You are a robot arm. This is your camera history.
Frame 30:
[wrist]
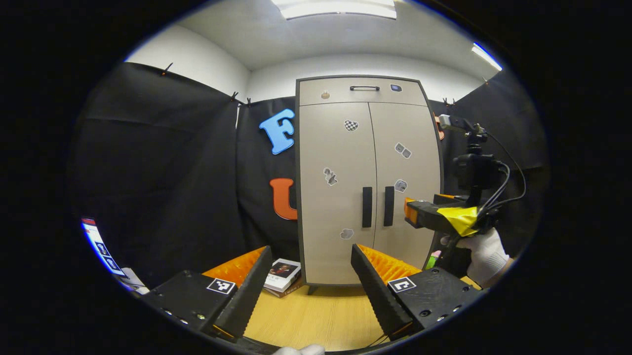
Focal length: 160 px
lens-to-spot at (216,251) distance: 27 inches
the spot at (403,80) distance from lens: 18 inches
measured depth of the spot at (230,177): 35 inches
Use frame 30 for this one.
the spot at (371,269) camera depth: 4 inches
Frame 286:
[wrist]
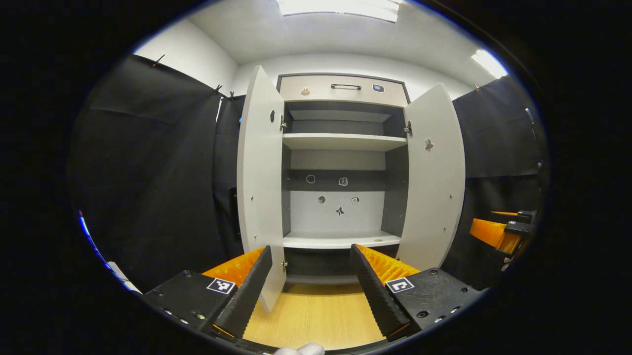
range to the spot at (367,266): 4 inches
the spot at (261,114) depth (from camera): 13 inches
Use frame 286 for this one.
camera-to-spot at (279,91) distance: 18 inches
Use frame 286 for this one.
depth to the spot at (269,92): 14 inches
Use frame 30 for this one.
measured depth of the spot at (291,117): 38 inches
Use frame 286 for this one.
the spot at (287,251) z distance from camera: 23 inches
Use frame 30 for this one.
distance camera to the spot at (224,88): 44 inches
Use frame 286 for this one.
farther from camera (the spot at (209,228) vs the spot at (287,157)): the spot at (209,228)
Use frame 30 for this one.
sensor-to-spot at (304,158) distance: 20 inches
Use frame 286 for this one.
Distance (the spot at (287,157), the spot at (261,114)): 14 inches
